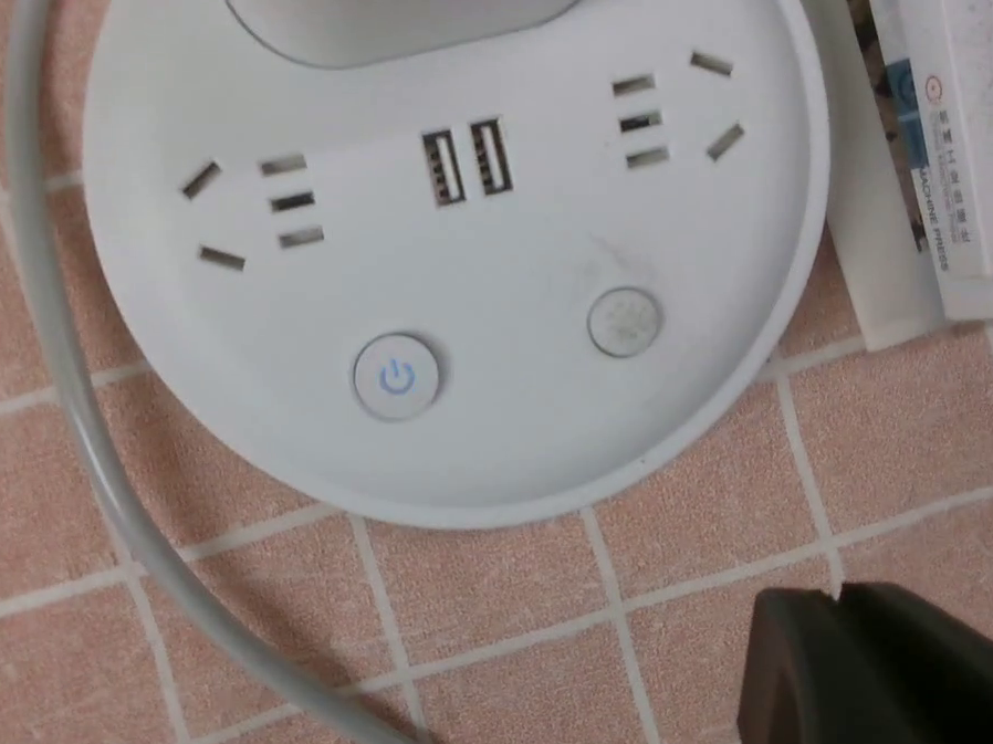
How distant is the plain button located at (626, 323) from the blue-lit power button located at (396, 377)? 0.043 meters
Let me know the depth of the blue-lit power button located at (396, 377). 0.178 meters
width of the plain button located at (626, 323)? 0.014 meters
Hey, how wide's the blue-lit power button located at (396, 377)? 0.015 meters
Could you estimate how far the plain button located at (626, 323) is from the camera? 0.181 meters
